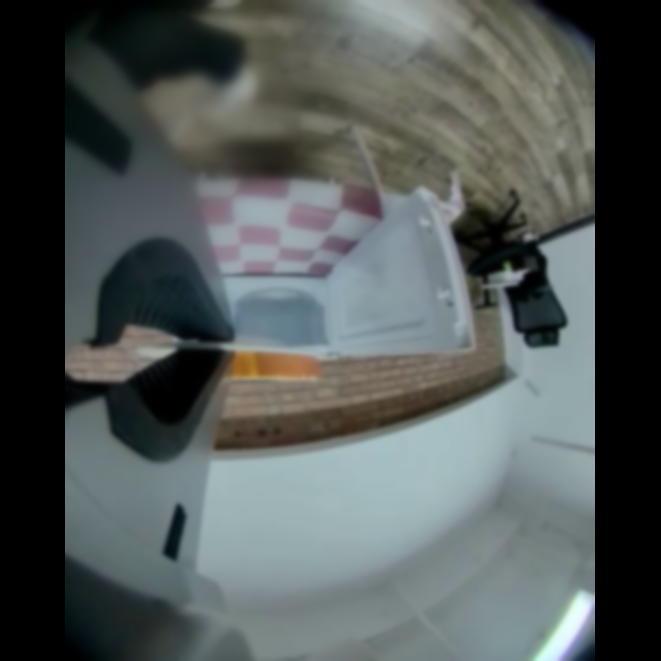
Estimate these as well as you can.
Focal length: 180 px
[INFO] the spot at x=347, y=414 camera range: 87.4 centimetres
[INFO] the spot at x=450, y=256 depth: 20.7 centimetres
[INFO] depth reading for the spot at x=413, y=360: 104.9 centimetres
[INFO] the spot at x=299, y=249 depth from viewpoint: 40.4 centimetres
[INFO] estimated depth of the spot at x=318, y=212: 28.6 centimetres
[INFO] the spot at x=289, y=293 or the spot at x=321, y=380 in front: the spot at x=289, y=293
